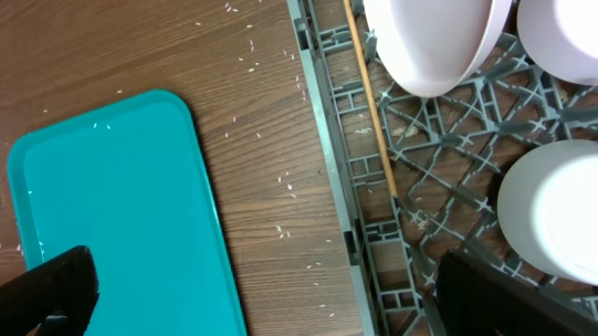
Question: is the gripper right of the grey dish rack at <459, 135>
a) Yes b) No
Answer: b

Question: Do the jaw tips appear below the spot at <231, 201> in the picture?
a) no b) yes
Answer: b

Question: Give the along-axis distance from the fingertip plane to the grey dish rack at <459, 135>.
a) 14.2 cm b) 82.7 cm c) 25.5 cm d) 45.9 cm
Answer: c

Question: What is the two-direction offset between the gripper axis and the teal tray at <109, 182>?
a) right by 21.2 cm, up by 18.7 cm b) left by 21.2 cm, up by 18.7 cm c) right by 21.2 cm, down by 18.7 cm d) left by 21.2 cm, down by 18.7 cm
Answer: d

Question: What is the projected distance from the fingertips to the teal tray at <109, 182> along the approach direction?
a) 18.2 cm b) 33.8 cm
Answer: b

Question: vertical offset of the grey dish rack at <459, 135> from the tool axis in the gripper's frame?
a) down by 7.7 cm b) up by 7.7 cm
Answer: a

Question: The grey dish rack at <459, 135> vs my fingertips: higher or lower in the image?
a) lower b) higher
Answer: b

